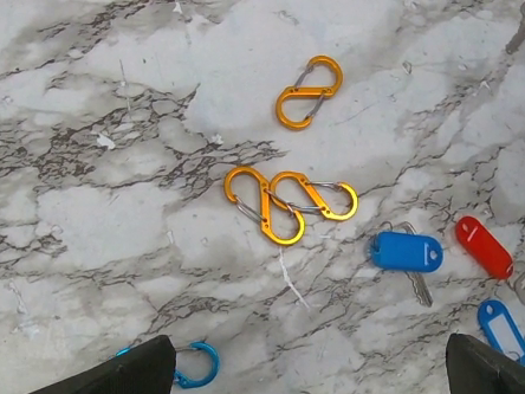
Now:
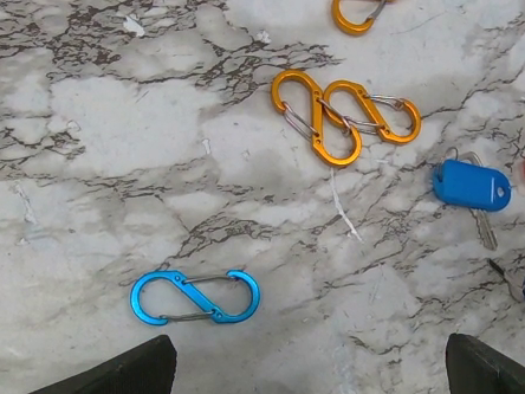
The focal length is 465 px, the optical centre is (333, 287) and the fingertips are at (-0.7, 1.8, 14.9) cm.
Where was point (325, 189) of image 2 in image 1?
[275, 265]
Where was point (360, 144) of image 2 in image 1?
[303, 225]
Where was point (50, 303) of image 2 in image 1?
[40, 380]
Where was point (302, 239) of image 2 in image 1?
[255, 310]
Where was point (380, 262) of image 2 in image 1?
[326, 324]
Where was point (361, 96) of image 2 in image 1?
[303, 183]
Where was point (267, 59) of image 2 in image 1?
[221, 158]
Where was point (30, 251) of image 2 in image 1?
[22, 337]
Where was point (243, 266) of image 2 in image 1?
[204, 337]
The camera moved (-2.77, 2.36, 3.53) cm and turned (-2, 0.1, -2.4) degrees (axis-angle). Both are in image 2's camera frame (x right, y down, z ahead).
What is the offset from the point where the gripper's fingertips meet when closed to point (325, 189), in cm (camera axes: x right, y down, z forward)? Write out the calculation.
Match in image 1: (275, 265)
Lens distortion: small
Without the rotation = (275, 265) rotated by (2, -0.1, 2.4) degrees = (275, 246)
Parallax in y = 246 − 189 = 57 px
Pixels from centre = 246 − 287 = -41 px
Depth = (focal length × move down − pixels from centre × move ahead) / parallax = (465 × 2.36 − (-41) × 3.53) / 57 = (1097.4 − (-144.73)) / 57 = 1242.13 / 57 = 21.8 cm
Right of the camera = (x − centre x) × depth / focal length = (325 − 333) × 21.8 / 465 = -0.4 cm
Down from the camera = (y − centre y) × depth / focal length = (189 − 287) × 21.8 / 465 = -4.6 cm
Offset = (right, down, depth) − fingertips = (-0.4, -4.6, 21.8) − (-0.7, 1.8, 14.9) = (0.3, -6.4, 6.9) cm
Between the fingers? no
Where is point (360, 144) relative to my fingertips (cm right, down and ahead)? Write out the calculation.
Match in image 1: (303, 225)
Lens distortion: small
Without the rotation = (303, 225) rotated by (2, -0.1, 2.4) degrees = (305, 207)
Parallax in y = 207 − 144 = 63 px
Pixels from centre = 207 − 287 = -80 px
Depth = (focal length × move down − pixels from centre × move ahead) / parallax = (465 × 2.36 − (-80) × 3.53) / 63 = (1097.4 − (-282.4)) / 63 = 1379.8 / 63 = 21.9 cm
Right of the camera = (x − centre x) × depth / focal length = (360 − 333) × 21.9 / 465 = 1.3 cm
Down from the camera = (y − centre y) × depth / focal length = (144 − 287) × 21.9 / 465 = -6.7 cm
Offset = (right, down, depth) − fingertips = (1.3, -6.7, 21.9) − (-0.7, 1.8, 14.9) = (2.0, -8.5, 7.0) cm
Between the fingers? no
